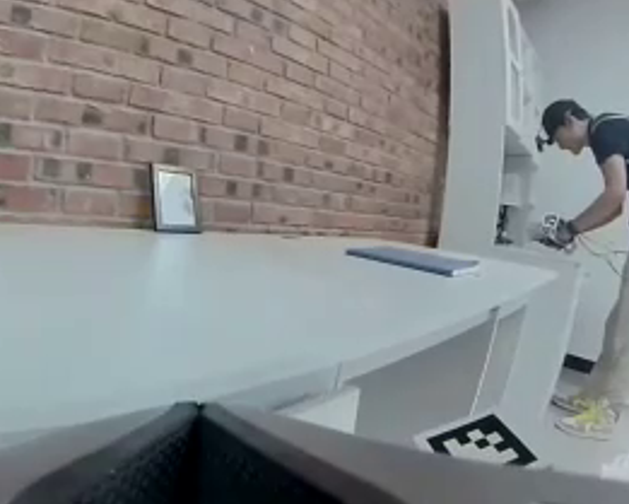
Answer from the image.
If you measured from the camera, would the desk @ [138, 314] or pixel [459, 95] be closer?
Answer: The desk @ [138, 314]
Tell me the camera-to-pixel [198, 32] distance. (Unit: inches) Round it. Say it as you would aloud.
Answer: Twenty-eight inches
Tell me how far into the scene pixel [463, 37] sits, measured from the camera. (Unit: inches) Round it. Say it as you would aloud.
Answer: Fifty-nine inches
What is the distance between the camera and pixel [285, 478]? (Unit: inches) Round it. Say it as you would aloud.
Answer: Three inches
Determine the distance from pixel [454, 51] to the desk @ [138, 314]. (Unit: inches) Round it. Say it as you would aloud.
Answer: Seventy inches
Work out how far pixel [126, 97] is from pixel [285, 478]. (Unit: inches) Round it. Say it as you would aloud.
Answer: Twenty-nine inches
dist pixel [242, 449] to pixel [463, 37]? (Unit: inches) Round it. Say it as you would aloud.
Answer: Seventy-three inches
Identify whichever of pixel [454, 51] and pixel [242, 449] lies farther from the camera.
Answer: Pixel [454, 51]
